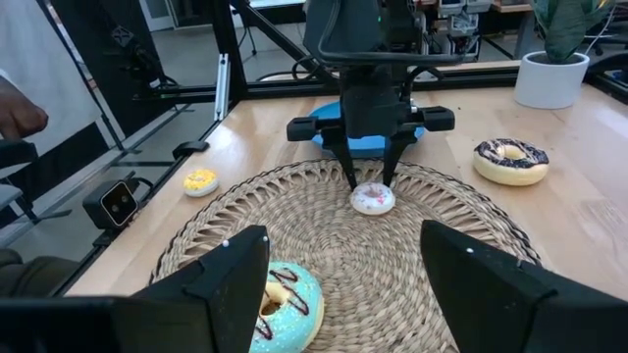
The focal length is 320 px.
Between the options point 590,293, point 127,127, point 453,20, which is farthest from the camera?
point 127,127

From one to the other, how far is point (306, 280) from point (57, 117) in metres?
2.647

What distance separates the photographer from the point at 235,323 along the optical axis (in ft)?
0.237

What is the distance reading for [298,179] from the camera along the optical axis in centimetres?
42.2

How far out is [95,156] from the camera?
8.039 feet

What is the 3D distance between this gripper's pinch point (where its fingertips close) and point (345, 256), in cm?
20.4

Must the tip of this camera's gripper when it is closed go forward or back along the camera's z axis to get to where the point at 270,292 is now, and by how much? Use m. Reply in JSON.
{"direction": "forward", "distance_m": 0.143}

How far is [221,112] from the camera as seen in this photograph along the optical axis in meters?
0.654

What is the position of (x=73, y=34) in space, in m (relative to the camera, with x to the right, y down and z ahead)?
(-1.829, -1.100, 2.370)

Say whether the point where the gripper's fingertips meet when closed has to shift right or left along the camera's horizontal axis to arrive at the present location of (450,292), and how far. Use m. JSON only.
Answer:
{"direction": "right", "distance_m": 0.026}

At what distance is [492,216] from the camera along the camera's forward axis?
33.2cm

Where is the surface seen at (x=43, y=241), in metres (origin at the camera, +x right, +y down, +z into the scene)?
(-1.544, 0.336, 1.784)

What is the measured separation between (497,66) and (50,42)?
2.729 metres

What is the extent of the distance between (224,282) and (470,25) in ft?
7.591

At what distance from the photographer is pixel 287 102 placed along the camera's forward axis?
70.2 cm

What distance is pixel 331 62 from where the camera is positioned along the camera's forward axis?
0.254 m

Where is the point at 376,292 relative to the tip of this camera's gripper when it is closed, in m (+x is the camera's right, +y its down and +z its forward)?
(0.039, 0.075, 0.161)

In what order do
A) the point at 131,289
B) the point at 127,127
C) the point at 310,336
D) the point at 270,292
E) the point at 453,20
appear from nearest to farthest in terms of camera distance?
the point at 310,336
the point at 270,292
the point at 131,289
the point at 453,20
the point at 127,127

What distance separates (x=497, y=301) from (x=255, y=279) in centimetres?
5.9

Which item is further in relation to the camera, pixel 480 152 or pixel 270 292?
pixel 480 152

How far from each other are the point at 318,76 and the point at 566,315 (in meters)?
0.700

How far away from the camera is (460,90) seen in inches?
25.93

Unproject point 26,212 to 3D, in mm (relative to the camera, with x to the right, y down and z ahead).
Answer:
(-1779, 185, 1933)

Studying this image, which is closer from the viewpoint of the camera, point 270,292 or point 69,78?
point 270,292

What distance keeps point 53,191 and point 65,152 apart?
286 mm

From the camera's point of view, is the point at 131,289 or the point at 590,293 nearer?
the point at 590,293

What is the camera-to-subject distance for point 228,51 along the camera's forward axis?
2.274 feet
